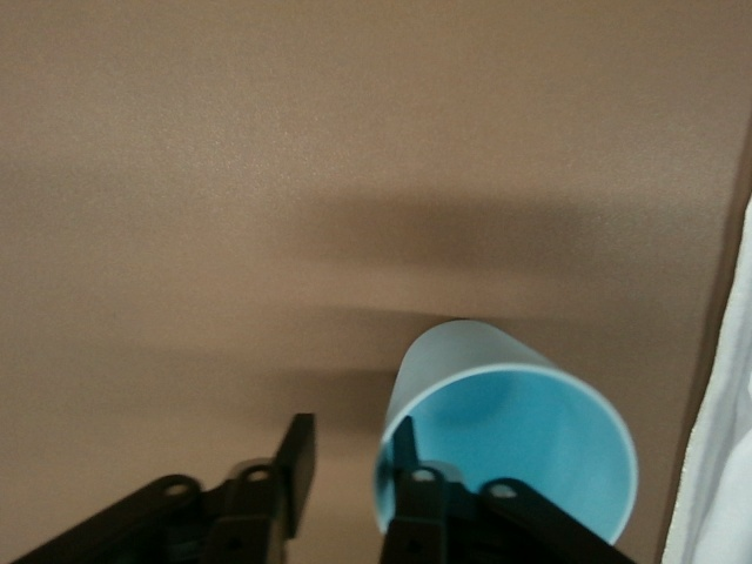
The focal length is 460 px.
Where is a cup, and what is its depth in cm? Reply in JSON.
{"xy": [495, 411], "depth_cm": 21.1}
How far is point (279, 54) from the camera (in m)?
0.183
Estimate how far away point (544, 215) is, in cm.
19.6
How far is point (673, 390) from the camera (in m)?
0.212
